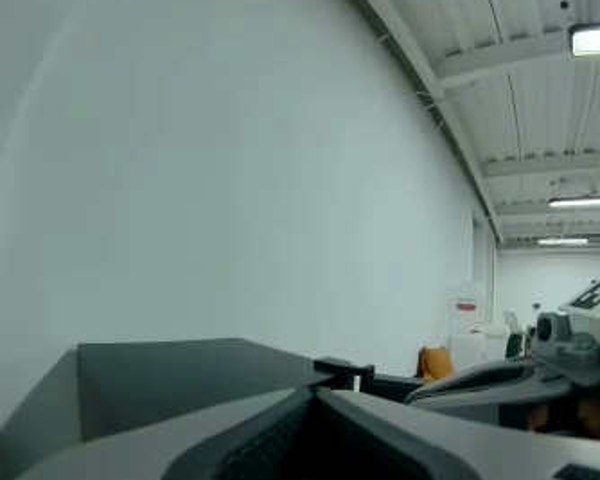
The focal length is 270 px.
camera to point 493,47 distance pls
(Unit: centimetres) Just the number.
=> 144.3
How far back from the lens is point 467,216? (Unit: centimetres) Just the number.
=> 298.4
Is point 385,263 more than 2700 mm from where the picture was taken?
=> no
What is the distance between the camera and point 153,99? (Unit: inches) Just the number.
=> 21.2
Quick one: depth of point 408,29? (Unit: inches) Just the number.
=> 55.2
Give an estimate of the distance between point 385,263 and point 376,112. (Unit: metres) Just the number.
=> 0.805
